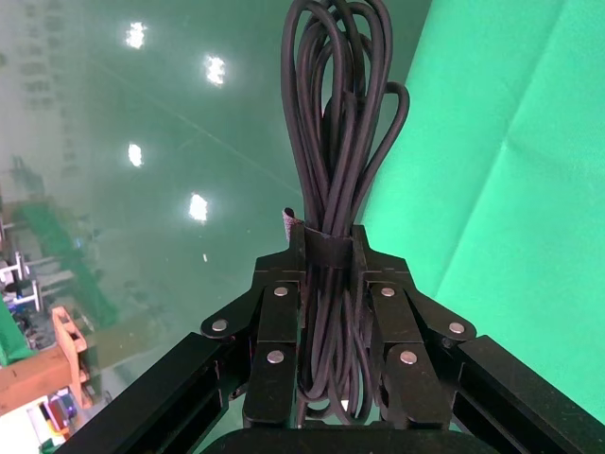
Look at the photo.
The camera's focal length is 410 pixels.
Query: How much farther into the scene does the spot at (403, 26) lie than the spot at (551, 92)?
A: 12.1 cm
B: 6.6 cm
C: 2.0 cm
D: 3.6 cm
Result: B
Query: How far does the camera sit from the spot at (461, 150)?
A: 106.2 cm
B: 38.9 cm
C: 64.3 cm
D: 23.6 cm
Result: B
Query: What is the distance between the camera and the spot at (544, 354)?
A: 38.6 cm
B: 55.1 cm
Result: A
